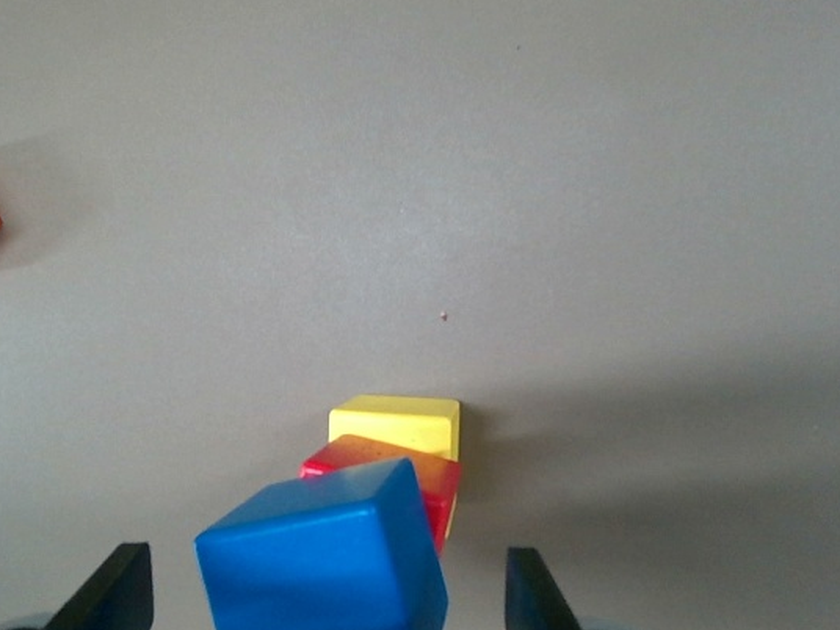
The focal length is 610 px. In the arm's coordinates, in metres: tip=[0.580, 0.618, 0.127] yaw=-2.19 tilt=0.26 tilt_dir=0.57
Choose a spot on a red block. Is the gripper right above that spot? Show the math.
Red block: pixel (439, 494)
Going straight down, the gripper lands at: (335, 563)
Gap right in the picture ≈ 0.021 m
Gap up in the picture ≈ 0.008 m
Picture right, in the arm's axes = (cos(yaw), sin(yaw)) = (cos(-2.19), sin(-2.19)) = (-0.580, -0.814)
Picture up, in the arm's axes = (-sin(yaw), cos(yaw)) = (0.814, -0.580)
Move = gap right × picture right + gap up × picture up = 0.021 × (-0.580, -0.814) + 0.008 × (0.814, -0.580) = (-0.006, -0.022) m
Target = tip + move = (0.580, 0.618) + (-0.006, -0.022) = (0.574, 0.596) m
Distance to move = √((-0.006)² + (-0.022)²) = 0.023 m
Lined up (within 0.02 m)? 0.023 ≥ 0.02, so no
